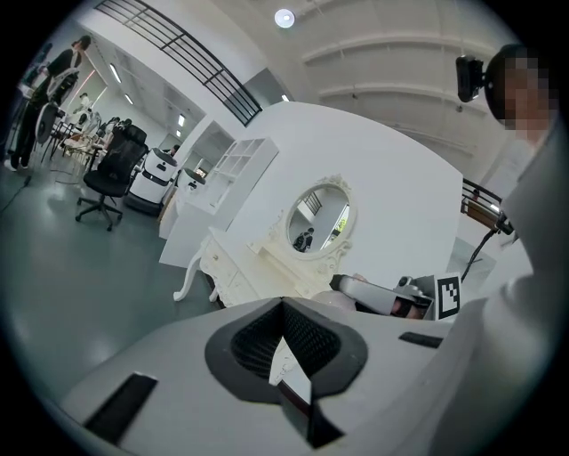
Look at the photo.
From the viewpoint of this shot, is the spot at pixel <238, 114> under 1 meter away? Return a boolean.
False
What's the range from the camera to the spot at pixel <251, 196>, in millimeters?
1598 millimeters
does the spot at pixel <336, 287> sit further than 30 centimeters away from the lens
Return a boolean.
False
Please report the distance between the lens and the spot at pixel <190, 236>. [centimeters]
131.6 centimeters
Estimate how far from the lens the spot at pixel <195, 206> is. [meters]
1.242 meters
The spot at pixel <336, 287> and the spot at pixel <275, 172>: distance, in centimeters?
154.3 centimeters
